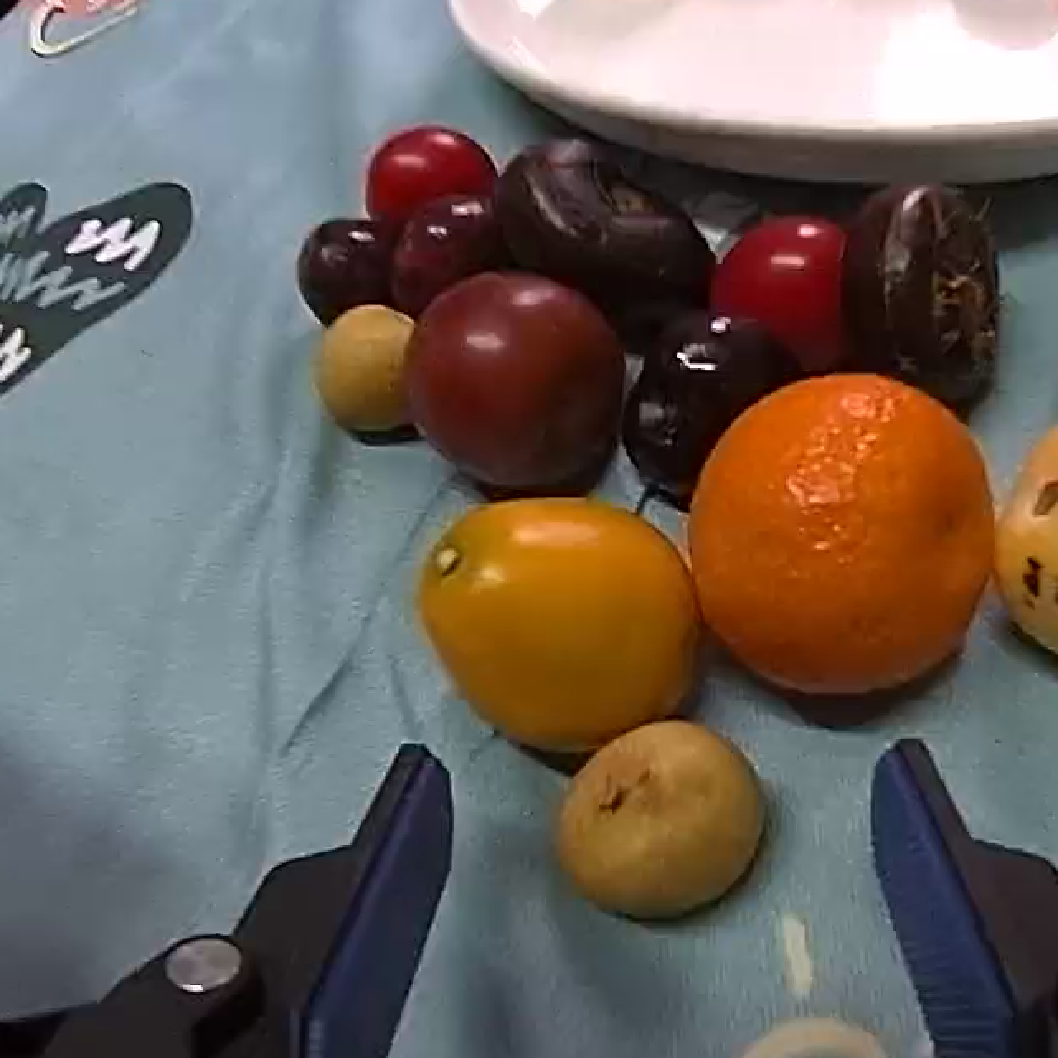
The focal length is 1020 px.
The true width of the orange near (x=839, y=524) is 43 mm.
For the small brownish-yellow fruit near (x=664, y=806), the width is 28 mm.
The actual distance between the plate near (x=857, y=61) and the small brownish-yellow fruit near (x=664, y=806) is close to 213 mm.
